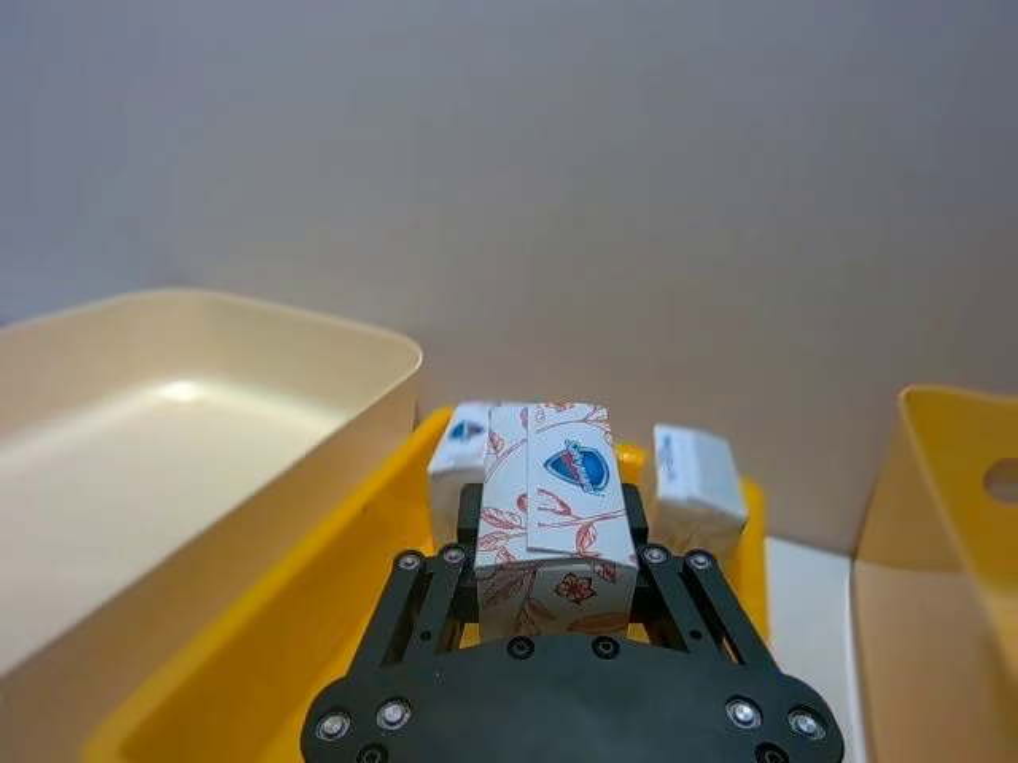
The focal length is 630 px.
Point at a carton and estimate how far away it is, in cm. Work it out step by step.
Location: (557, 568)
Edge pixels: (479, 522), (626, 518)
Span in pixels = √((626 - 479)² + (522 - 518)²) = 147 px
Physical span ≈ 3.4 cm
Distance = focal length · physical span / span in pixels = 630 · 3.4 / 147 = 14.6 cm
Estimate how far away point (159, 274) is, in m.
0.499
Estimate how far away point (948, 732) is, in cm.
19.4
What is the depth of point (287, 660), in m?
0.237
